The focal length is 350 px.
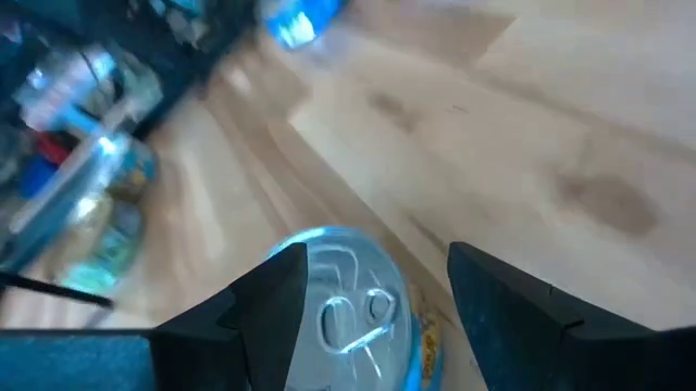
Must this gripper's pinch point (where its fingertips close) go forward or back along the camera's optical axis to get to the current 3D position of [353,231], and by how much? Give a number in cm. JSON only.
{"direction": "forward", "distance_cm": 2.4}

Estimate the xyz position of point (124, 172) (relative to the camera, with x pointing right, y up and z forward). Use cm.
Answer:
(-21.8, 2.6, 33.8)

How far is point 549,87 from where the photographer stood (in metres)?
0.162

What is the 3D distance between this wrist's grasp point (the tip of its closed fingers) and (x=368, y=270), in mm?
23

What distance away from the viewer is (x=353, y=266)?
0.436 feet

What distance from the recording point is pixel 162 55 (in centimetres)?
38.2

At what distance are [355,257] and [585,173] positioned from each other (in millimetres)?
95

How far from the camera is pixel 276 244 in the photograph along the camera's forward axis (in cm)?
21.0

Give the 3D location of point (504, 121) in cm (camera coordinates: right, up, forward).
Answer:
(7.3, 3.7, 16.6)

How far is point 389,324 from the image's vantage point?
0.124 meters

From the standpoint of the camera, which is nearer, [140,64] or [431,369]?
[431,369]

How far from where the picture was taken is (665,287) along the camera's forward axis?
0.352ft

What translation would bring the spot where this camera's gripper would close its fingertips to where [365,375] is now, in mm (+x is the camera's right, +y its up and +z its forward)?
(-5, -43, 14)

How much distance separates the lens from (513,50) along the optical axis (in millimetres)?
184

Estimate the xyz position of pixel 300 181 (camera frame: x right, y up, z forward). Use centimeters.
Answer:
(-3.2, 1.1, 22.6)

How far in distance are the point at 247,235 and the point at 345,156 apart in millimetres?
83

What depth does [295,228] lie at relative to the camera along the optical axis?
0.209m

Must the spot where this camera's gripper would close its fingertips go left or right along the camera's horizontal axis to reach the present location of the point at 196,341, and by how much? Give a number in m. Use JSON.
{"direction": "left", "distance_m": 0.029}

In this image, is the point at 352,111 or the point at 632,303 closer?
the point at 632,303

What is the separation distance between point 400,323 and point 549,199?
3.01 inches

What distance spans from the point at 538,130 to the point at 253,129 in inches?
8.49

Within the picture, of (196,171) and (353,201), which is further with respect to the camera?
(196,171)

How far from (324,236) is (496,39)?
0.149 m

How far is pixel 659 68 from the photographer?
13.9 cm

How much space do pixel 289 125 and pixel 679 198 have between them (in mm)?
222

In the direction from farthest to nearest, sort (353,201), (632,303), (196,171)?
(196,171), (353,201), (632,303)

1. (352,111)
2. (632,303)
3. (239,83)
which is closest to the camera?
(632,303)
